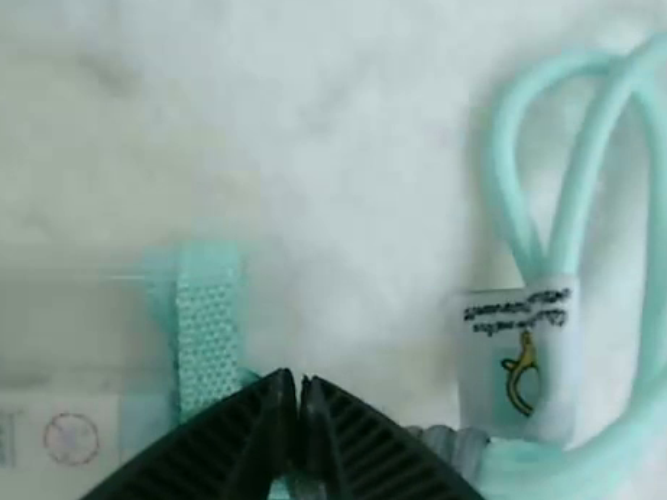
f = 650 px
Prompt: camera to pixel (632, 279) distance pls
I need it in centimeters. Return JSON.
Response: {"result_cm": 15.1}

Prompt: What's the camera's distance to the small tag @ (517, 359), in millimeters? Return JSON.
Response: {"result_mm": 137}

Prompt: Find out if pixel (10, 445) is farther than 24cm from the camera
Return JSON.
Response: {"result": false}

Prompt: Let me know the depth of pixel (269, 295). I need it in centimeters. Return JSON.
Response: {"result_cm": 14.0}

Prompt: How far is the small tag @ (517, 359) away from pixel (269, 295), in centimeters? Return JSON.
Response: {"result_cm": 5.4}

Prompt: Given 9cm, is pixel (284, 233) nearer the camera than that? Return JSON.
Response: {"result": false}

